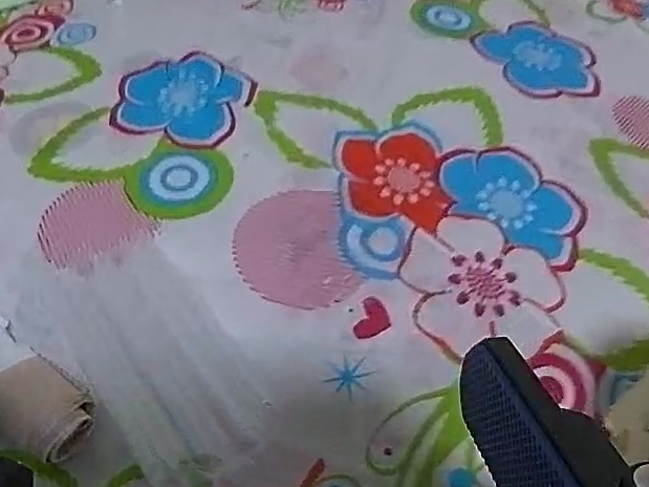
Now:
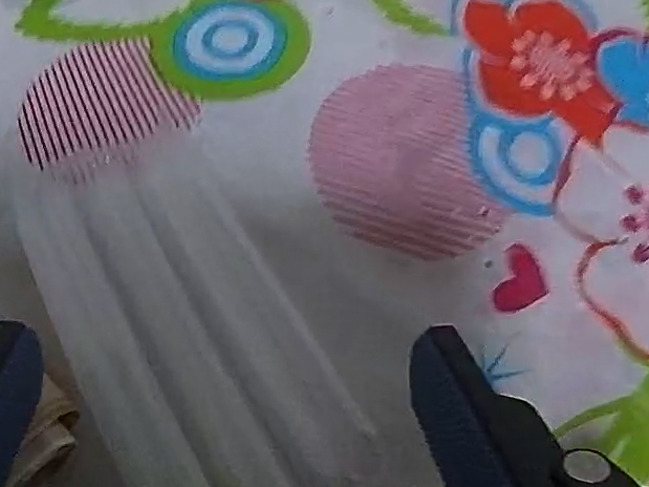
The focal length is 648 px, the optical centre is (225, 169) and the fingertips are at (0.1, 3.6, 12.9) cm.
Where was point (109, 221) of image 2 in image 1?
[107, 297]
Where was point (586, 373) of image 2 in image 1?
[419, 372]
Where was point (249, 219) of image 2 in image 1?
[196, 292]
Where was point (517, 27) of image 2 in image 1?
[380, 156]
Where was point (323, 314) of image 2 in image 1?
[243, 343]
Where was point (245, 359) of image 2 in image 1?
[196, 370]
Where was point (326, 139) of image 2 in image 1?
[244, 240]
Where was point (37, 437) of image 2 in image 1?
[68, 415]
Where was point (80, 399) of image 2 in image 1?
[95, 395]
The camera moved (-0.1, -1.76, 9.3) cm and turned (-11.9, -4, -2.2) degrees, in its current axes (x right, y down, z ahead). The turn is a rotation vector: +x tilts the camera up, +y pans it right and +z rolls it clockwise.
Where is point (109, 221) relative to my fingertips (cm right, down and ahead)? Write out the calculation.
Same point in image 1: (107, 297)
Lens distortion: small
Without the rotation = (107, 297) rotated by (11.9, 4, 2.2) degrees = (153, 157)
Parallax in y = 157 - 221 = -64 px
Pixels from centre = 157 - 169 = -12 px
Depth = (focal length * move down - pixels from centre * move ahead) / parallax = (648 * (-1.76) - (-12) * 9.3) / (-64) = (-1140.48 - (-111.6)) / (-64) = -1028.88 / (-64) = 16.1 cm
Right of the camera = (x - centre x) * depth / focal length = (109 - 225) * 16.1 / 648 = -2.9 cm
Down from the camera = (y - centre y) * depth / focal length = (221 - 169) * 16.1 / 648 = 1.3 cm
Offset = (right, down, depth) - fingertips = (-2.9, 1.3, 16.1) - (0.1, 3.6, 12.9) = (-3.0, -2.3, 3.2) cm
Between the fingers? no
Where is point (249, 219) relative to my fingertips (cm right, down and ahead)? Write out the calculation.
Same point in image 1: (196, 292)
Lens distortion: small
Without the rotation = (196, 292) rotated by (11.9, 4, 2.2) degrees = (239, 156)
Parallax in y = 156 - 219 = -63 px
Pixels from centre = 156 - 169 = -13 px
Depth = (focal length * move down - pixels from centre * move ahead) / parallax = (648 * (-1.76) - (-13) * 9.3) / (-63) = (-1140.48 - (-120.9)) / (-63) = -1019.58 / (-63) = 16.2 cm
Right of the camera = (x - centre x) * depth / focal length = (249 - 225) * 16.2 / 648 = 0.6 cm
Down from the camera = (y - centre y) * depth / focal length = (219 - 169) * 16.2 / 648 = 1.2 cm
Offset = (right, down, depth) - fingertips = (0.6, 1.2, 16.2) - (0.1, 3.6, 12.9) = (0.5, -2.4, 3.3) cm
Between the fingers? no
